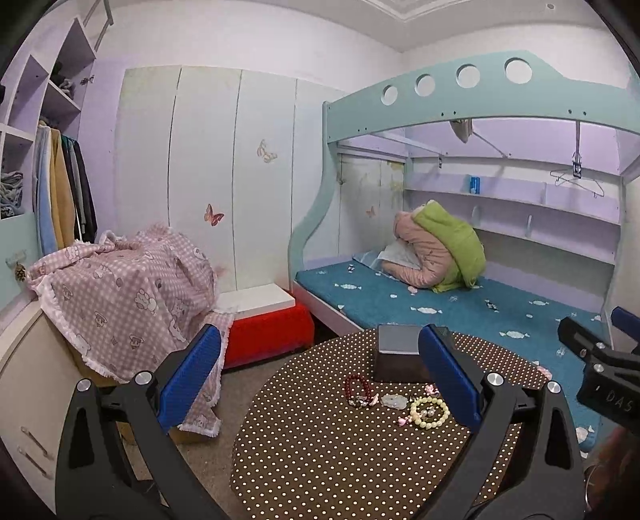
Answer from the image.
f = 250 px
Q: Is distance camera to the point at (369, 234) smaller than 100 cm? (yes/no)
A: no
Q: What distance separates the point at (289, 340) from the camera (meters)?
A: Around 1.413 m.
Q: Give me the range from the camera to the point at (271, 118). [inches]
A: Somewhere near 54.4 in.
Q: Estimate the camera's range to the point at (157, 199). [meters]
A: Close to 1.144 m.
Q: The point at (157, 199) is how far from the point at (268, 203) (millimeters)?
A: My estimate is 707 mm.
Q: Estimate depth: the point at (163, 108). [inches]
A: I'd estimate 39.6 in.
